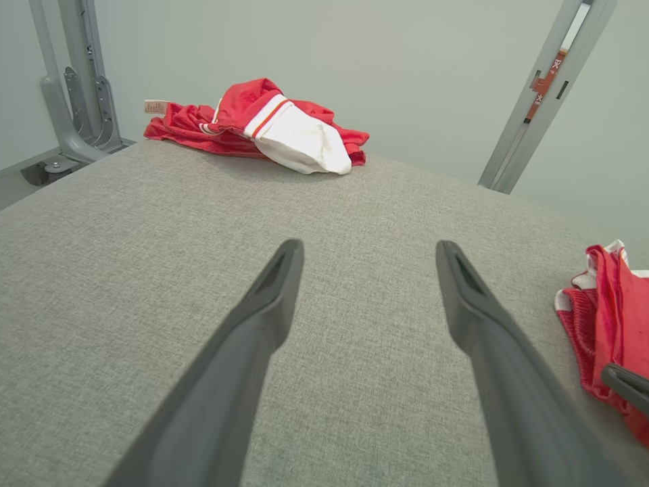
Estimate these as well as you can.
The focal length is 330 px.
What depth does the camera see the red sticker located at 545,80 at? 58.3 cm
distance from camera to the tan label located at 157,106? 41.5 cm
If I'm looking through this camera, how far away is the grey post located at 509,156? 68.4 cm
